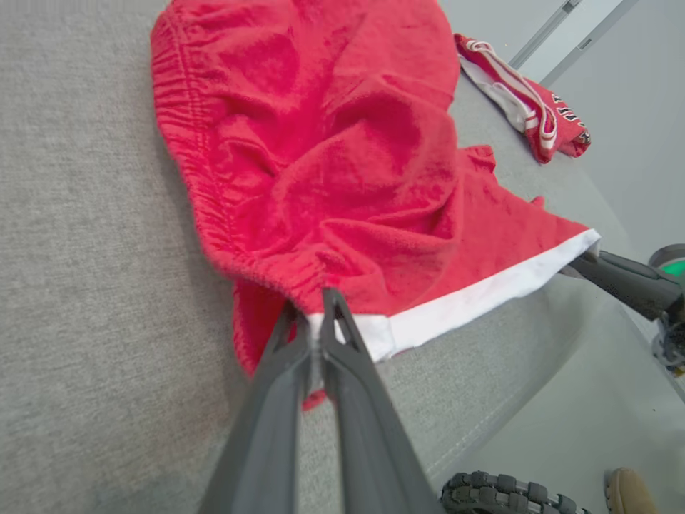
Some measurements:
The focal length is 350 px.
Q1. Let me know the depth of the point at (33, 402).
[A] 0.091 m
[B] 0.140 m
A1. [A] 0.091 m

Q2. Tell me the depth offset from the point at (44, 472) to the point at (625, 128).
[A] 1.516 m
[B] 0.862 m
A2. [B] 0.862 m

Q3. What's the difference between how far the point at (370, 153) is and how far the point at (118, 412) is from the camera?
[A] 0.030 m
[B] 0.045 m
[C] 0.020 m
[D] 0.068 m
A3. [B] 0.045 m

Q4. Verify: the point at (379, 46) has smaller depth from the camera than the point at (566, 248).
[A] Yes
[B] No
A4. [A] Yes

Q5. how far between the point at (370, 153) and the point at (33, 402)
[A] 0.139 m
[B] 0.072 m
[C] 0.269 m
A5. [A] 0.139 m

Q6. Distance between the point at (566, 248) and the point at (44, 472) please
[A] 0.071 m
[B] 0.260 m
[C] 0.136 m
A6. [B] 0.260 m

